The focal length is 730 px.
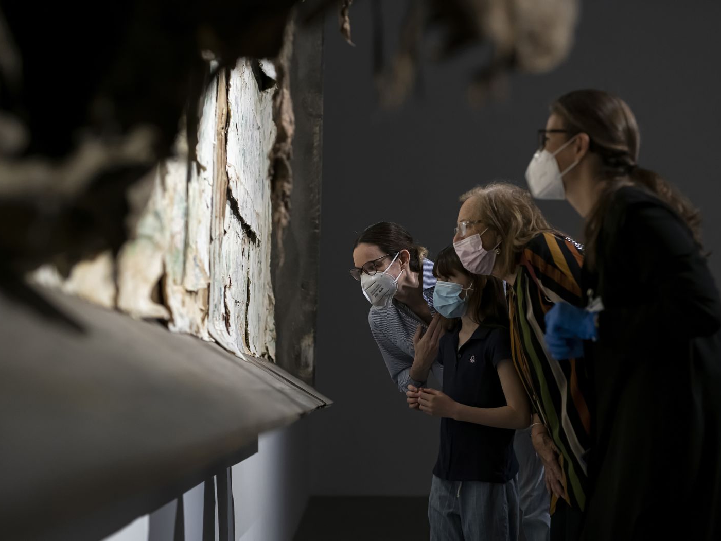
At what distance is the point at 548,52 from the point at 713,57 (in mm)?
6711

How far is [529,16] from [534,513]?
209 centimetres

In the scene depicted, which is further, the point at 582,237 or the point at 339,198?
the point at 339,198

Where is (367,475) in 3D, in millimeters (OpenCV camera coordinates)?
(59, 1673, 5988)

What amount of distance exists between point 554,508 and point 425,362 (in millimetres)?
914

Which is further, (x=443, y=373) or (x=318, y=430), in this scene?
(x=318, y=430)

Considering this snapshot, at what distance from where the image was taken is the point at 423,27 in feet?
1.38

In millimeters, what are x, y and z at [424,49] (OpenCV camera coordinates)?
(38, -130, 432)

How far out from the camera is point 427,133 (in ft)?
20.6

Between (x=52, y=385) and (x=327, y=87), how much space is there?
624 cm

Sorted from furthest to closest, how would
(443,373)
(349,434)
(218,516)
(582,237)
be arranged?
(349,434) > (443,373) > (218,516) > (582,237)

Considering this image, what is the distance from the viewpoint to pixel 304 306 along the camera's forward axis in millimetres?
2473

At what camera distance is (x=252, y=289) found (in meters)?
1.73

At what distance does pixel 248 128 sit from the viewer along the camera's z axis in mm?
1568

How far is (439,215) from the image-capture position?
617 cm

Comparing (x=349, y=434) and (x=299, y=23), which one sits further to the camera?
(x=349, y=434)

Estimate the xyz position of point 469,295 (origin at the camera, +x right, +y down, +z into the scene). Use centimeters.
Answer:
(34, 8, 230)

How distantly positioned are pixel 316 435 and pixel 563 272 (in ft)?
15.6

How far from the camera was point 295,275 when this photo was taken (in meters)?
2.47

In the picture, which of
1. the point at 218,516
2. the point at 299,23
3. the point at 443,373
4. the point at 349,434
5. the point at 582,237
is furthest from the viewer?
the point at 349,434

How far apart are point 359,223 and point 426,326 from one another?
3.65 meters

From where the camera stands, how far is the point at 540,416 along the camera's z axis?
186 centimetres

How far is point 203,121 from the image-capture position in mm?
1044
